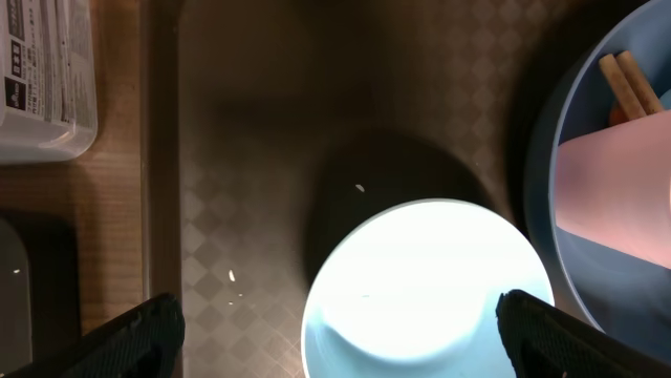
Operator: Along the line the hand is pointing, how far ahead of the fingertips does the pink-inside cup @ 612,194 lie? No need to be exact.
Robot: 6 cm from the fingertips.
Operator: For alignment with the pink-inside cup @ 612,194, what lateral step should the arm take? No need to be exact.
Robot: 12 cm to the right, roughly.
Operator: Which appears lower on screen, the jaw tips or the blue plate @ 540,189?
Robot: In the image, the jaw tips appear lower than the blue plate @ 540,189.
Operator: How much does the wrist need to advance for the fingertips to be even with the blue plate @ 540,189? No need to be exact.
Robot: Still 8 cm.
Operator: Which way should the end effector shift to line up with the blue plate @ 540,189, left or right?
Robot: Right, that's it.
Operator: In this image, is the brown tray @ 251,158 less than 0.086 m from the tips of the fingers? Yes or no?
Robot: No.
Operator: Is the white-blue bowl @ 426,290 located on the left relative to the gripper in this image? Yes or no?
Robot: No.
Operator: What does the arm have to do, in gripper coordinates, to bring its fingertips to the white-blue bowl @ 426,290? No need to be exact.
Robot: Shift 5 cm to the right, 7 cm down and 8 cm forward.
